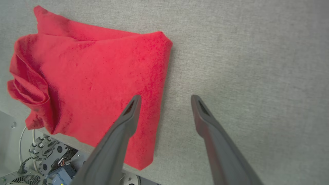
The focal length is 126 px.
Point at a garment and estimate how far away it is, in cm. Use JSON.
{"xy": [97, 76], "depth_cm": 15.4}
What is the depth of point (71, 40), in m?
0.162
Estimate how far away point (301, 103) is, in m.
0.129
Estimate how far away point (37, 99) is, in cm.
15.5
